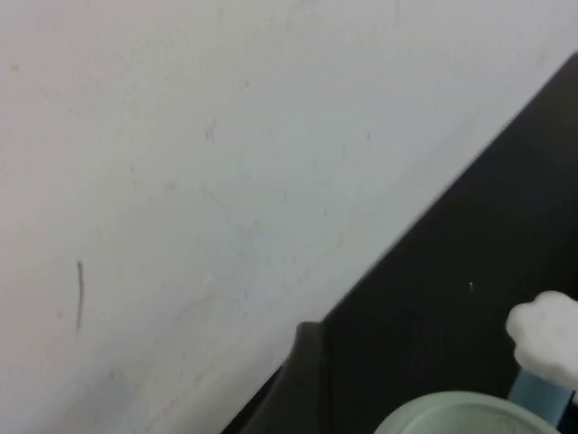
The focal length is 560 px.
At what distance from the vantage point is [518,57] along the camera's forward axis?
44.2 cm

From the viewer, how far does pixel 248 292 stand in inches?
10.71

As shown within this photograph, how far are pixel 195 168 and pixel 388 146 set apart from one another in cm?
15.1

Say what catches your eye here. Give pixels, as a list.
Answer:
- white cap (550, 332)

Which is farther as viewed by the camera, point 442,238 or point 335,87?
point 442,238

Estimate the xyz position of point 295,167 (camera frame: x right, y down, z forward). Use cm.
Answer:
(0.3, -2.3, 26.2)

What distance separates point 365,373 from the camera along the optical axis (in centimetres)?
31.7

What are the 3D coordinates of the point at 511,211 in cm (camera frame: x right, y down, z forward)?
(16.0, -0.4, 40.9)

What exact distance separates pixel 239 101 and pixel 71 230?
3.07 inches

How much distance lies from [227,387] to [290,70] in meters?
0.162

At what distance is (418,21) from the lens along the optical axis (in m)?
0.300

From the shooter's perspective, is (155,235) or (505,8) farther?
(505,8)

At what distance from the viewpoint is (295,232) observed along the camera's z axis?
0.284m

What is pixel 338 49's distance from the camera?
253 millimetres

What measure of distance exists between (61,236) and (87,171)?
0.072ft

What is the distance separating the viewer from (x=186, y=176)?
8.21 inches

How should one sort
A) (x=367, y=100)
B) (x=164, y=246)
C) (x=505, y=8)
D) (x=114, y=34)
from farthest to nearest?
(x=505, y=8)
(x=367, y=100)
(x=164, y=246)
(x=114, y=34)

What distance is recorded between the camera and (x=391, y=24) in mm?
280
